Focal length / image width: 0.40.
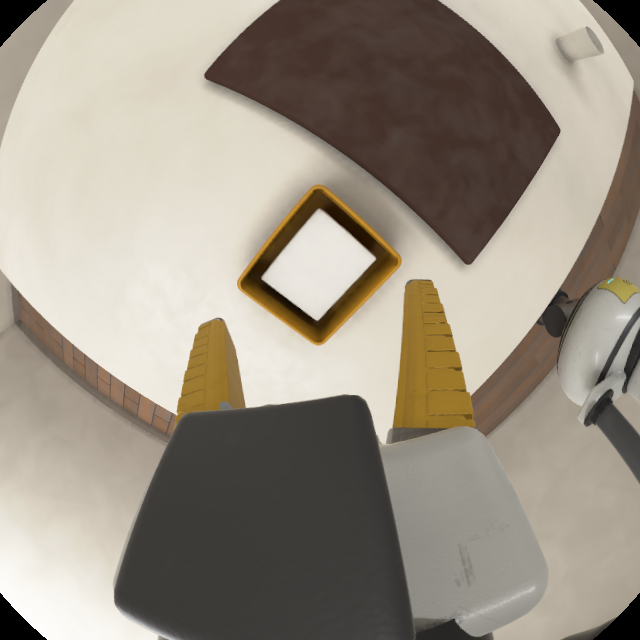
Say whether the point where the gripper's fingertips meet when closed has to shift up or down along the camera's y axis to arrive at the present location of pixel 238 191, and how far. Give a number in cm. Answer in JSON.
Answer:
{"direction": "up", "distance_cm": 16.8}

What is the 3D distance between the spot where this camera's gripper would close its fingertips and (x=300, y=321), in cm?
18.2

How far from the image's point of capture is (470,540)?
0.024 m

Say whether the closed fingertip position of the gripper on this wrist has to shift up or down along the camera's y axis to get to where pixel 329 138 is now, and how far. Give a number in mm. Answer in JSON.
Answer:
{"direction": "up", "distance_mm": 219}

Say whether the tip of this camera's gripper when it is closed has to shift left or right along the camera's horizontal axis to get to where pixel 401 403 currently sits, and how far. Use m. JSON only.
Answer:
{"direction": "right", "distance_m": 0.028}

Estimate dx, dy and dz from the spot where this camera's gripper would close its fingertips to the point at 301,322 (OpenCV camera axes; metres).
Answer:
(-0.023, 0.006, 0.181)

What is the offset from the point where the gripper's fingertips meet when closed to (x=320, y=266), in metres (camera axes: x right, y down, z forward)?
(0.004, -0.064, 0.140)

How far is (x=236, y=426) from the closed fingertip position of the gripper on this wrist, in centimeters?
13.9

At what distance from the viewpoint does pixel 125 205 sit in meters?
0.286

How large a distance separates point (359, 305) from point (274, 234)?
13.4 centimetres

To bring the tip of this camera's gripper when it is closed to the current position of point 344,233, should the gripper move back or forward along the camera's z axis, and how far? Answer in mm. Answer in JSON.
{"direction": "forward", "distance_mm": 122}

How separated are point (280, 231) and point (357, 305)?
13.3 centimetres

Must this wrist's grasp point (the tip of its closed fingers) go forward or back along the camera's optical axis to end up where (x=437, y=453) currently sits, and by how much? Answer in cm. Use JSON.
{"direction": "back", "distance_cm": 12.8}

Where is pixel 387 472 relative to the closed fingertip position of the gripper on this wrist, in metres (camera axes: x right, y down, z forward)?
(0.016, 0.031, -0.128)

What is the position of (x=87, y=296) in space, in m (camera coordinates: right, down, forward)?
(-0.456, -0.046, 0.347)

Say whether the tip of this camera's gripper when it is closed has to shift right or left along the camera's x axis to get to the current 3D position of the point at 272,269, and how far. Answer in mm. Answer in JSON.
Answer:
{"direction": "left", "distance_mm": 56}

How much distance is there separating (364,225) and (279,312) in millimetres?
151

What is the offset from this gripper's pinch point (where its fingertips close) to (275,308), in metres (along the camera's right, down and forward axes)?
(-0.055, -0.013, 0.155)

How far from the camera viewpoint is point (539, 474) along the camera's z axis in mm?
1120

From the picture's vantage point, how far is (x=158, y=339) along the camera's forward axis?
1.284ft
